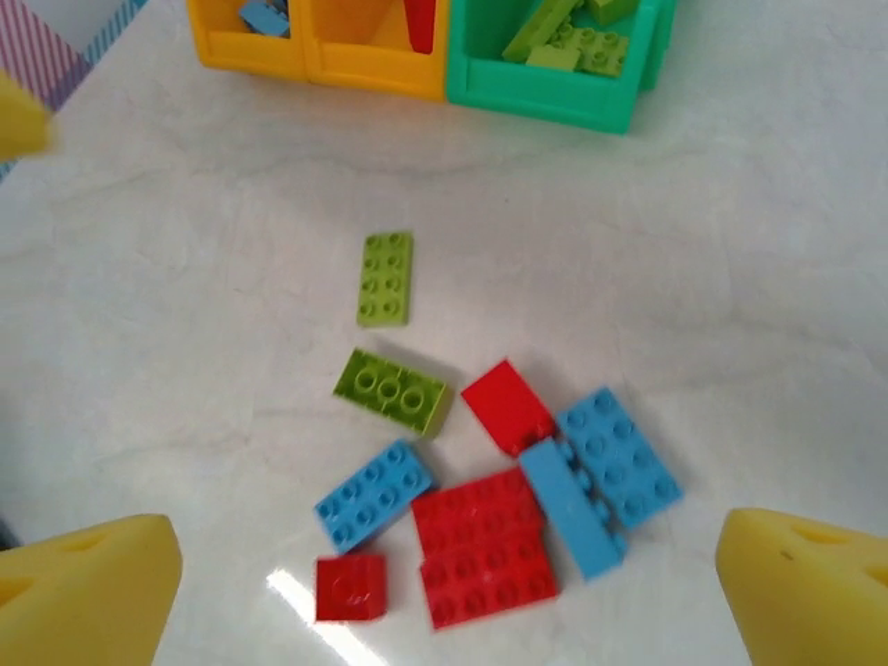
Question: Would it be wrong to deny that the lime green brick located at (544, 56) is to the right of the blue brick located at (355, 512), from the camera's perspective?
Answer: yes

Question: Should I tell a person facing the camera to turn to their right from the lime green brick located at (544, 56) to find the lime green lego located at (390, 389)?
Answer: yes

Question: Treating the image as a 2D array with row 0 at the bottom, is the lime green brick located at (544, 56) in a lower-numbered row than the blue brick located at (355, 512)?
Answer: no

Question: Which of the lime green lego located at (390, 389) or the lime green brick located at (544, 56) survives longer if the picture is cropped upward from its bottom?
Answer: the lime green brick

